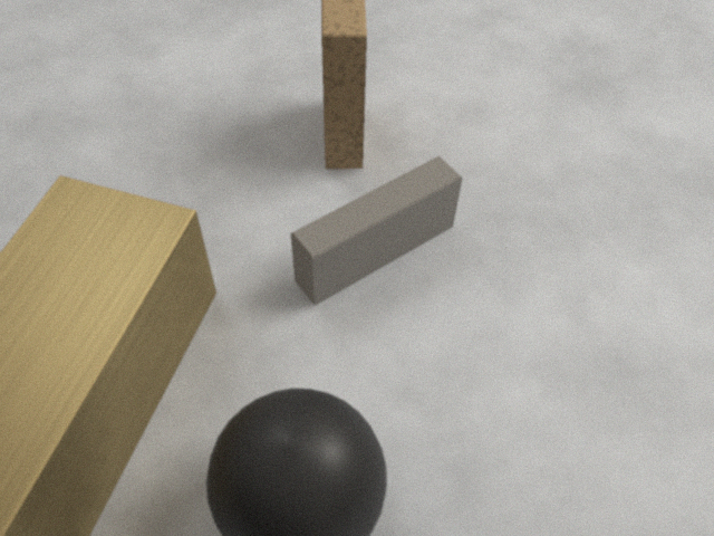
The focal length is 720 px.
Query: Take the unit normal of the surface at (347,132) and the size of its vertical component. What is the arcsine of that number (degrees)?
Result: 0°.
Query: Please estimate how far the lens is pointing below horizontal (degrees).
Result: 54°.
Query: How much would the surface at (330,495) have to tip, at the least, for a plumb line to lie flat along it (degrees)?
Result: 54°.
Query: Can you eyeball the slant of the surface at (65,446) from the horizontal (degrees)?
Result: 90°.
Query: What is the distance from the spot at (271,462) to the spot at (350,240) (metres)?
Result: 0.123 m.
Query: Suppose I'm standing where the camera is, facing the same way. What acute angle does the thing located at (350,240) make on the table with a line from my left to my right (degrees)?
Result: 35°.
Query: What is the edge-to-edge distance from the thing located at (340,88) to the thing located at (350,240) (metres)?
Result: 0.044 m.
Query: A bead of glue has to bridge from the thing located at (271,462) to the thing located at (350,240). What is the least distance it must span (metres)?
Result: 0.065 m.
